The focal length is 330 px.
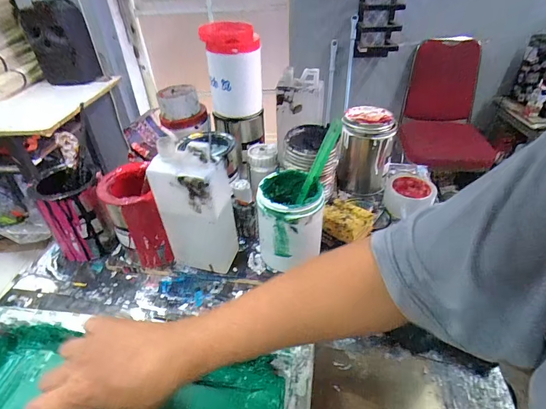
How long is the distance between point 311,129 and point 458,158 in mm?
1468

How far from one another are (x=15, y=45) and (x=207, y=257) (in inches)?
69.66

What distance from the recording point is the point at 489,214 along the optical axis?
238mm

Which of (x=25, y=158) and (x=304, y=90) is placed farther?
(x=25, y=158)

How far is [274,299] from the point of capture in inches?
12.20

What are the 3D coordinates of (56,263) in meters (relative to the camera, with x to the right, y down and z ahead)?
(-0.389, 0.105, 0.589)

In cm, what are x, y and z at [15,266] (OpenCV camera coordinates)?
(-147.9, 35.8, 188.2)

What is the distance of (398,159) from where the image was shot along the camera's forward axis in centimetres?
170.2

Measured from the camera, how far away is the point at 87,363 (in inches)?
11.64

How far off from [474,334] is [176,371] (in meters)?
0.256

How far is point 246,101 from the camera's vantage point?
72.4cm

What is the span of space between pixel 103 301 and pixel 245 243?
0.814 feet

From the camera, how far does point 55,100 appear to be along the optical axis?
4.943 ft

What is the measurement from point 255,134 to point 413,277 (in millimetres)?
508

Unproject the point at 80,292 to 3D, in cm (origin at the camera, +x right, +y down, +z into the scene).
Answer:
(-31.6, 14.5, 54.0)

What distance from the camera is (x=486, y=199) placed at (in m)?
0.246

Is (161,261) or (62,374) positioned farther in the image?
(161,261)

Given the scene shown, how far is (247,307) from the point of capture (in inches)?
12.46

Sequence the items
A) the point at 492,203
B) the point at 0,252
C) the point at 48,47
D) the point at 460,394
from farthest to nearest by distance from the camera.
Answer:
the point at 0,252 → the point at 48,47 → the point at 460,394 → the point at 492,203

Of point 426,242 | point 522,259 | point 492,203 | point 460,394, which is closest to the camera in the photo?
point 522,259

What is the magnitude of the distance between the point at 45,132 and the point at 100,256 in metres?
0.944

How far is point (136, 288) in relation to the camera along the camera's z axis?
0.542 metres

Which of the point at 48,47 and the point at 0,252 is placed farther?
the point at 0,252
